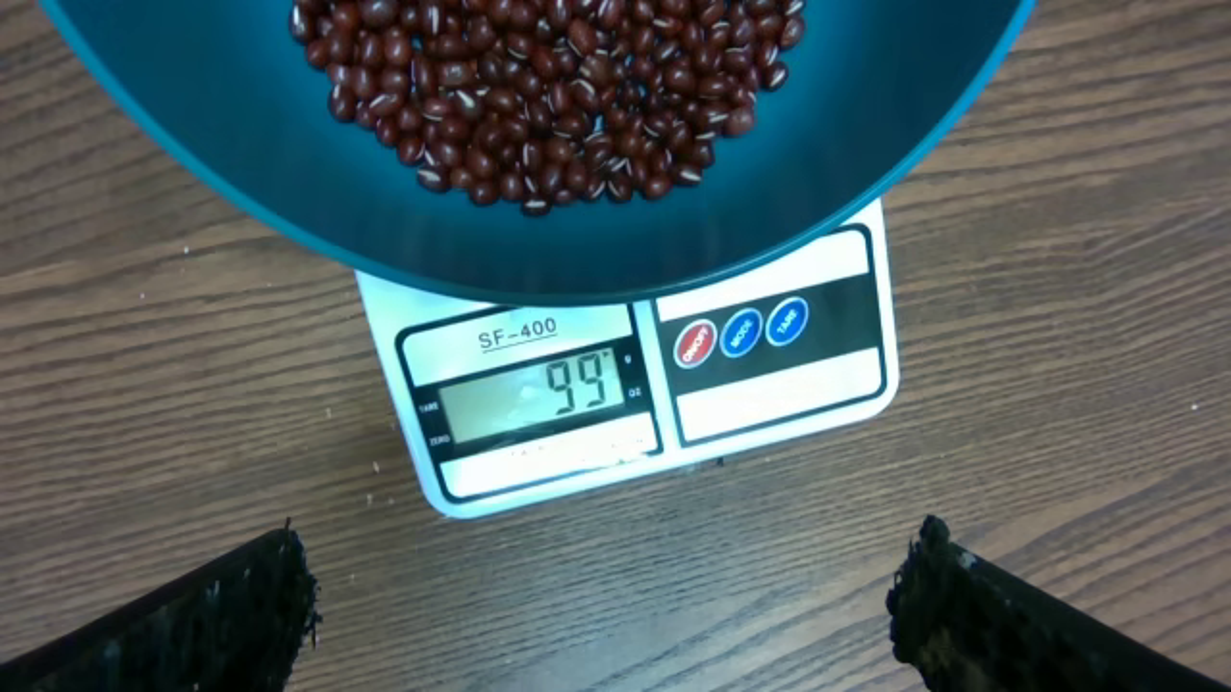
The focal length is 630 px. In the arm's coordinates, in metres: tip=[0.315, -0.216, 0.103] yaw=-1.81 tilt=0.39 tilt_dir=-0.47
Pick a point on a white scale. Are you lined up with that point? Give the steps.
White scale: at (562, 400)
Going straight down, the gripper lands at: (586, 435)
Offset right in the image: about -0.007 m
Offset up in the image: about 0.011 m
Image right, in the arm's axes = (cos(yaw), sin(yaw)) = (cos(-1.81), sin(-1.81)) = (-0.237, -0.972)
Image up, in the arm's axes = (-sin(yaw), cos(yaw)) = (0.972, -0.237)
Move = offset right * image right + offset up * image up = -0.007 * (-0.237, -0.972) + 0.011 * (0.972, -0.237) = (0.012, 0.004) m
Target = tip + move = (0.315, -0.216) + (0.012, 0.004) = (0.327, -0.212) m
Length of the move = sqrt(0.012^2 + 0.004^2) = 0.013 m
Lined up (within 0.02 m)? 0.013 < 0.02, so yes
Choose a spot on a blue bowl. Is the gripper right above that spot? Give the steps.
Blue bowl: at (199, 64)
Going straight down, the gripper lands at: (586, 435)
Offset right in the image: about -0.073 m
Offset up in the image: about 0.082 m
Image right, in the arm's axes = (cos(yaw), sin(yaw)) = (cos(-1.81), sin(-1.81)) = (-0.237, -0.972)
Image up, in the arm's axes = (-sin(yaw), cos(yaw)) = (0.972, -0.237)
Move = offset right * image right + offset up * image up = -0.073 * (-0.237, -0.972) + 0.082 * (0.972, -0.237) = (0.097, 0.052) m
Target = tip + move = (0.315, -0.216) + (0.097, 0.052) = (0.412, -0.164) m
Length of the move = sqrt(0.097^2 + 0.052^2) = 0.110 m
Lined up (within 0.02 m)? 0.110 >= 0.02, so no
